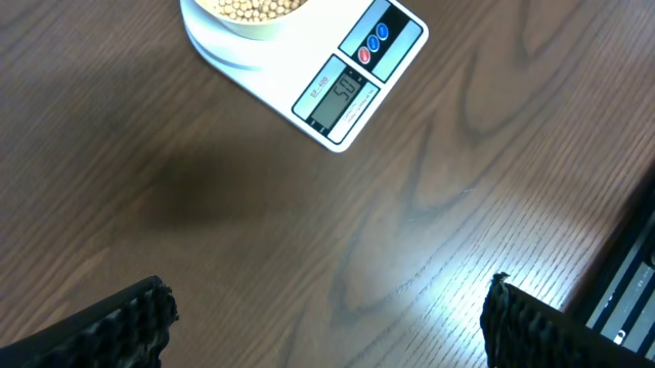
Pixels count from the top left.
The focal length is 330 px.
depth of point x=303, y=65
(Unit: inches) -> Approximately 12.0in.
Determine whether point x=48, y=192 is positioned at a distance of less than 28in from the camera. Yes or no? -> Yes.
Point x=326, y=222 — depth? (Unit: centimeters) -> Approximately 31.1cm.
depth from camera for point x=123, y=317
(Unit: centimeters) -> Approximately 7.7cm.
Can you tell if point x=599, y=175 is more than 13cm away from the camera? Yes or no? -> Yes.
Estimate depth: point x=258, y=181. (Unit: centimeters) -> Approximately 31.6cm.
